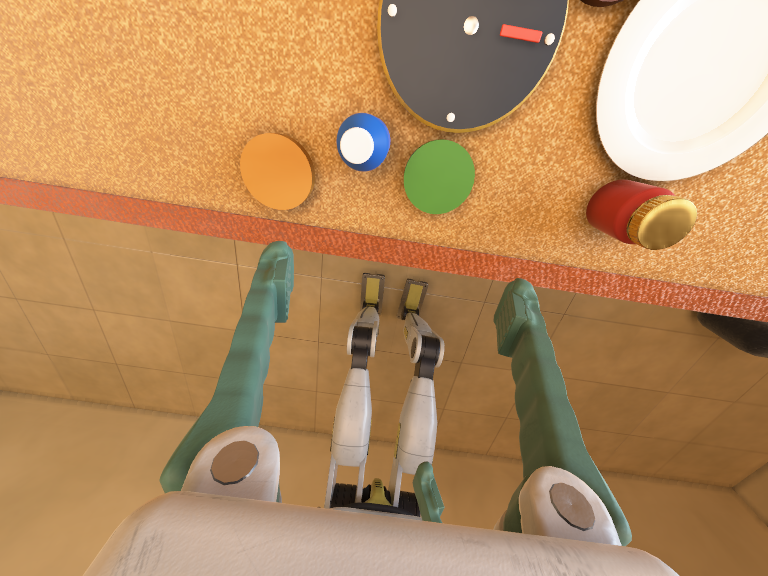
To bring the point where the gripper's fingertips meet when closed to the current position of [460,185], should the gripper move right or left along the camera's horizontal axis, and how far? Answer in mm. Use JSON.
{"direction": "right", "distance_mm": 99}

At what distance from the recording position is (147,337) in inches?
63.39

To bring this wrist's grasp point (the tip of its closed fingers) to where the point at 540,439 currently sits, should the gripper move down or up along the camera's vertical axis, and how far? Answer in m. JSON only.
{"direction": "down", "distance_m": 0.050}

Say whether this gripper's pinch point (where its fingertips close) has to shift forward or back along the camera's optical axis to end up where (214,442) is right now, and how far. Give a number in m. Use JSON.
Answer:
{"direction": "back", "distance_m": 0.111}

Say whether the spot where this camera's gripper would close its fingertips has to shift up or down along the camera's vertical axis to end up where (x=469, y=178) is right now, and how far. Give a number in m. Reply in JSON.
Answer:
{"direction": "up", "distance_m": 0.148}

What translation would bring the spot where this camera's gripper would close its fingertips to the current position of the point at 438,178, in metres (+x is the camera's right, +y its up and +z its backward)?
(0.067, 0.149, -0.224)

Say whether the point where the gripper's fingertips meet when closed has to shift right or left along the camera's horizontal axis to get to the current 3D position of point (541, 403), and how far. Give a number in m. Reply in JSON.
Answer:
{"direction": "right", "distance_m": 0.044}

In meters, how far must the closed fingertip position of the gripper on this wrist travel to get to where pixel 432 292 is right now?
1.233

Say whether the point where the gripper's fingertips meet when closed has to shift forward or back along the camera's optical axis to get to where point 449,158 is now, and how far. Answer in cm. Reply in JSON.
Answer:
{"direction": "forward", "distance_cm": 21.1}

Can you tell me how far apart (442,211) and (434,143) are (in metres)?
0.091

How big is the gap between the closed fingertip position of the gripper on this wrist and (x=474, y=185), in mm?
303

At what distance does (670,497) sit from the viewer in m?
1.933

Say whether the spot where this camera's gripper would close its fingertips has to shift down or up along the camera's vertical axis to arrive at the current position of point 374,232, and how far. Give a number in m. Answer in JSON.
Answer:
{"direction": "up", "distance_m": 0.085}

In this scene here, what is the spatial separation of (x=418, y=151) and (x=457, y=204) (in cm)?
9.2

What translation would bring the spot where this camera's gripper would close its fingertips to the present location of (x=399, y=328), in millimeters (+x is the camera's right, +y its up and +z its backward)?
(72, -215, -1325)

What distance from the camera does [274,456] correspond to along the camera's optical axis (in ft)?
0.214

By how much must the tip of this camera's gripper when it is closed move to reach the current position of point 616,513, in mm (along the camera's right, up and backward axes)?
(47, -56, 109)

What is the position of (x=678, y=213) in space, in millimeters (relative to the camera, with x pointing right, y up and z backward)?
(332, 84, -324)

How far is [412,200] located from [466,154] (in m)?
0.092

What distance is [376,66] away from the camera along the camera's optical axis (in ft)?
1.155
